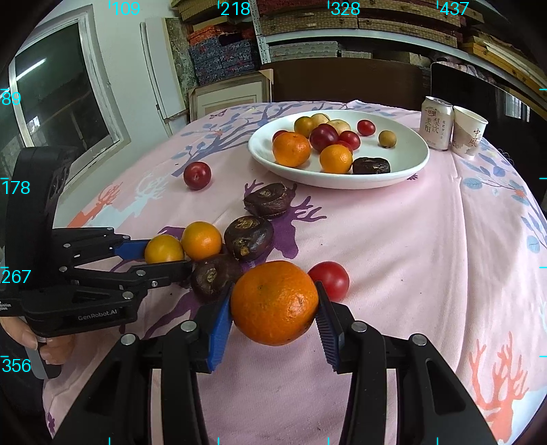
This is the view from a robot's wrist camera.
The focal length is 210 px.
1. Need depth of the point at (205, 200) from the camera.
about 0.249 m
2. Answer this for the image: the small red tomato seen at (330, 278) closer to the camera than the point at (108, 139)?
yes
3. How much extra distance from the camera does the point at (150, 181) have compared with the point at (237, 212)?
about 0.102 m
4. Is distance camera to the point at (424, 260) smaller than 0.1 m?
no
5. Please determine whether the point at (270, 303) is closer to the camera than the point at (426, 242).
yes
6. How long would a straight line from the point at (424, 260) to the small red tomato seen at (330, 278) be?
about 0.091 m
